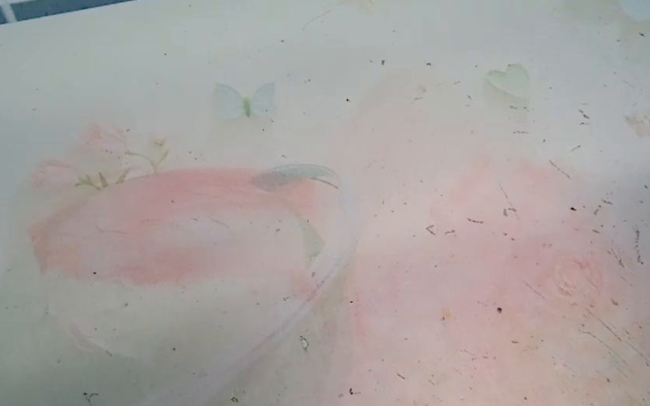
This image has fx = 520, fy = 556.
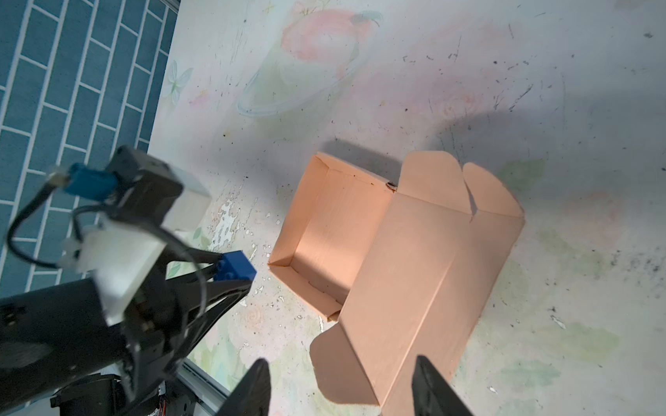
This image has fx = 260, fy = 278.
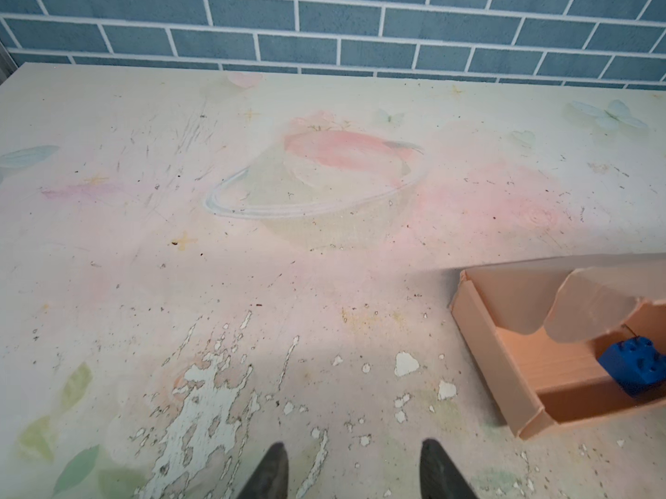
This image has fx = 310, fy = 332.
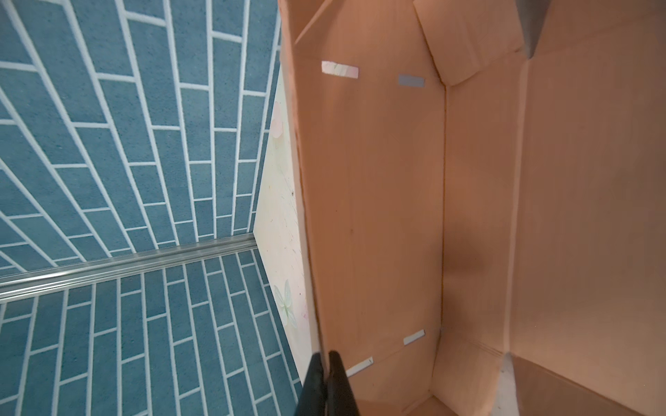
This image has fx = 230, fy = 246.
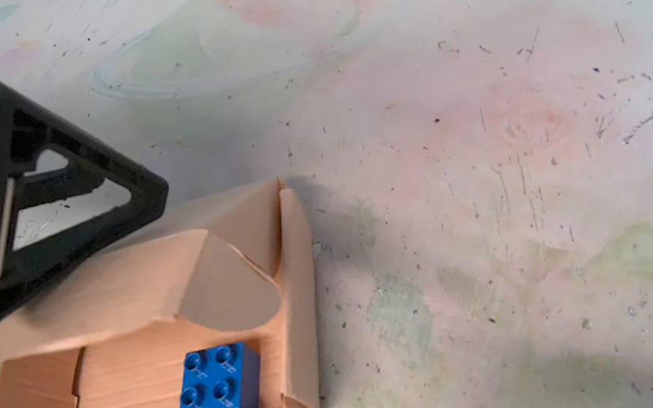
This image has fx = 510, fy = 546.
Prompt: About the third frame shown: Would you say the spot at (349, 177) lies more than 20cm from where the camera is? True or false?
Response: true

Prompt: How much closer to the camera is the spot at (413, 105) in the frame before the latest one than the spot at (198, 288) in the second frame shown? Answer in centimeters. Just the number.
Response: 6.5

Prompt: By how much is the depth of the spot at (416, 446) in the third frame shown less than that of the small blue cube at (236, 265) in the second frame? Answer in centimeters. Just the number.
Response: 4.1

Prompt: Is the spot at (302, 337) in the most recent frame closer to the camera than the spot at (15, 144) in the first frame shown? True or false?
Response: true

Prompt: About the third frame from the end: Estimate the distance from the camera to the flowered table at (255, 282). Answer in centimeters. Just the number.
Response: 28.8

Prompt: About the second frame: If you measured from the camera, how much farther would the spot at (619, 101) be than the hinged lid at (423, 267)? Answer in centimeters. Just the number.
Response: 3.2

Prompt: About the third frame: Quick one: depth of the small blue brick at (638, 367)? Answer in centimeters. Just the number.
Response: 22.0

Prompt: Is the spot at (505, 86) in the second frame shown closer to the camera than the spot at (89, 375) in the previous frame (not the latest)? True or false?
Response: true

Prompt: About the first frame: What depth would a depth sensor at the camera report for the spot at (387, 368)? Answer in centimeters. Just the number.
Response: 27.6

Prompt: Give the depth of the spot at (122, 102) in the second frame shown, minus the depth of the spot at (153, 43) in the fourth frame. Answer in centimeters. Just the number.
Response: 37.3

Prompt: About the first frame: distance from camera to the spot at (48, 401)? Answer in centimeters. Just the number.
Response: 25.3

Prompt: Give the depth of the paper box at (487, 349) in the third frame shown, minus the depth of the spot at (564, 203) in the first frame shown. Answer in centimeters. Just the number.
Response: -13.3

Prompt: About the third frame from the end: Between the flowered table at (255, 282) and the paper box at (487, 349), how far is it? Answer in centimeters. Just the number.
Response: 20.0

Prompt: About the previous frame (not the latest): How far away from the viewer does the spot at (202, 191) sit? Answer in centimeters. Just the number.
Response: 47.3

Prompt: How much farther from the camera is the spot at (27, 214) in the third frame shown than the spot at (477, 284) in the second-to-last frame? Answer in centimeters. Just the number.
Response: 19.5

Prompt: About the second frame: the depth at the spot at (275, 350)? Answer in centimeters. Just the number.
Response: 35.8

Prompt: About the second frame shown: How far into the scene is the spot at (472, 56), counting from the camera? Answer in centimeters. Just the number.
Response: 29.0

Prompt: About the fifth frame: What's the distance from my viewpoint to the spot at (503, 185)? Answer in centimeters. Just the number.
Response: 27.6

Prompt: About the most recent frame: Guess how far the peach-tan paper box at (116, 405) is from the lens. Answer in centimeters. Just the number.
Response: 28.2

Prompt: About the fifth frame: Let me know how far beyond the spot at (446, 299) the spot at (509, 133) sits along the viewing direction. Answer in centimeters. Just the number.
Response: 4.2

